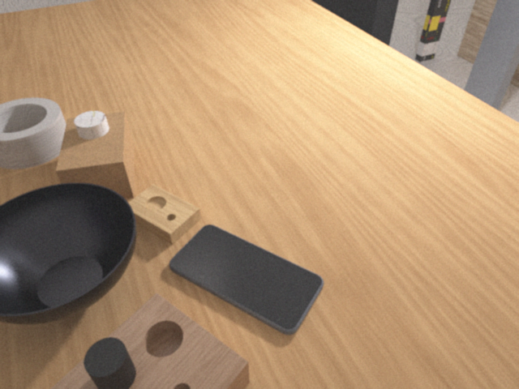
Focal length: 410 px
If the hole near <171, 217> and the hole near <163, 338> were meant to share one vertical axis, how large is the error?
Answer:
16 cm
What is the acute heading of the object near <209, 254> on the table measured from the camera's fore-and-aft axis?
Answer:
58 deg
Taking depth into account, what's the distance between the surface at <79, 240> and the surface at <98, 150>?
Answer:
12 cm
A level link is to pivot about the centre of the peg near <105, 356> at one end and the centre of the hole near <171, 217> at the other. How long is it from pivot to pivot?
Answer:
19 cm
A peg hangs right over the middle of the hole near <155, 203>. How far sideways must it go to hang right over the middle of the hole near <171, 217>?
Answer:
3 cm
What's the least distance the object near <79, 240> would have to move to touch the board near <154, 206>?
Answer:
3 cm
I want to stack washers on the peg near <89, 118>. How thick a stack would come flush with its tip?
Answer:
2 cm
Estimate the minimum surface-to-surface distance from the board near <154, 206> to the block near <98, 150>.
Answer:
2 cm
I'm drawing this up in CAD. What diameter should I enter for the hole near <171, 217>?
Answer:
1 cm
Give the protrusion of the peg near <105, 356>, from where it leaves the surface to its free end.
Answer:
3 cm
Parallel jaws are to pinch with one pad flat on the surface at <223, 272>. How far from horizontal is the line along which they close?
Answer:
90 deg
